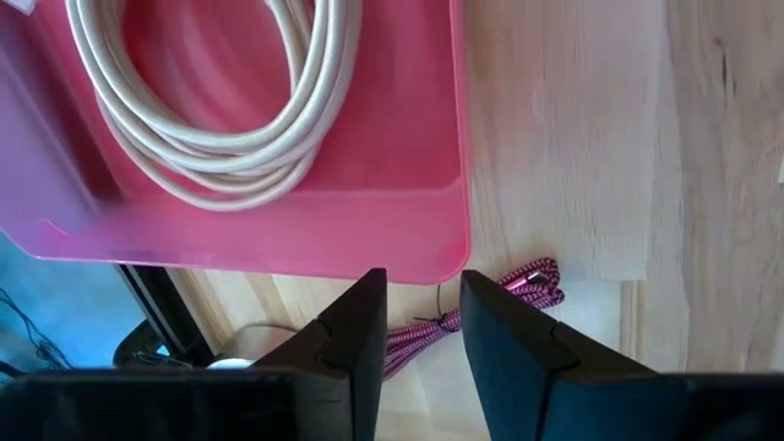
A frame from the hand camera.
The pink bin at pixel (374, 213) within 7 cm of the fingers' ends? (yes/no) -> no
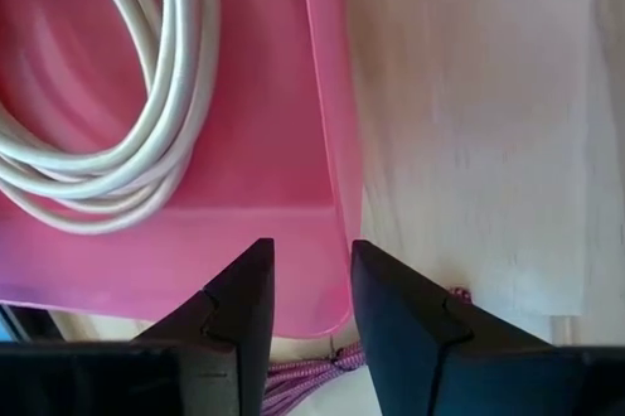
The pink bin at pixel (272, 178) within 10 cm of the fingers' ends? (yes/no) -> yes
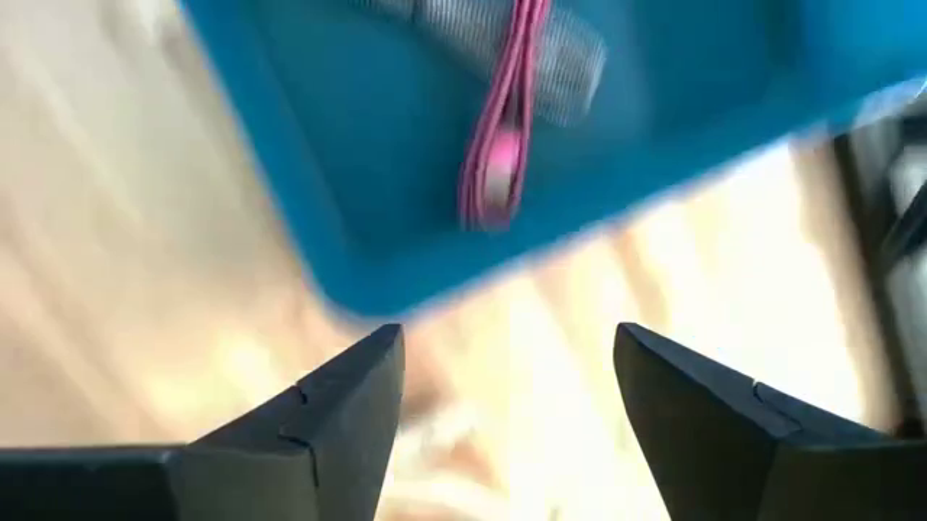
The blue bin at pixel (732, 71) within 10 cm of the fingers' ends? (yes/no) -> no
